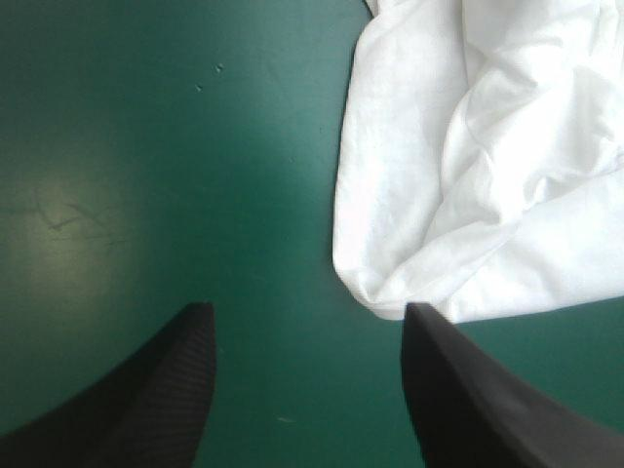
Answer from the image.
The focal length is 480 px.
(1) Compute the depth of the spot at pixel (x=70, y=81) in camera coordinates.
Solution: around 23.9cm
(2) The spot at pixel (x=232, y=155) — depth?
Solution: around 24.6cm
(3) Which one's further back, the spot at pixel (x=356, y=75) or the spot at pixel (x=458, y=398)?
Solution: the spot at pixel (x=356, y=75)
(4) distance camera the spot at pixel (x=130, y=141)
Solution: around 24.4cm
